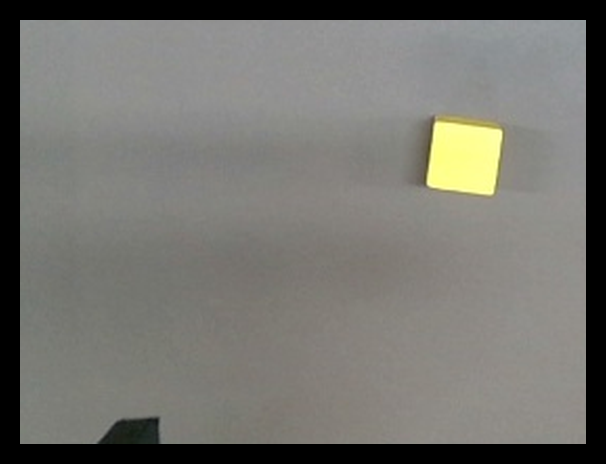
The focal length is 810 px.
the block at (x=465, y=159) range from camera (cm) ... 58
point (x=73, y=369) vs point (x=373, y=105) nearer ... point (x=373, y=105)
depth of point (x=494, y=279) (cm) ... 64
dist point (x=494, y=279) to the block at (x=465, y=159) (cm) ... 12
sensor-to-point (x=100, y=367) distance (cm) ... 72
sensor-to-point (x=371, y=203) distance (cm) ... 64
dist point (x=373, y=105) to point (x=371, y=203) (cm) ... 8
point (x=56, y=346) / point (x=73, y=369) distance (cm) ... 2
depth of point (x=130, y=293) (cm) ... 70
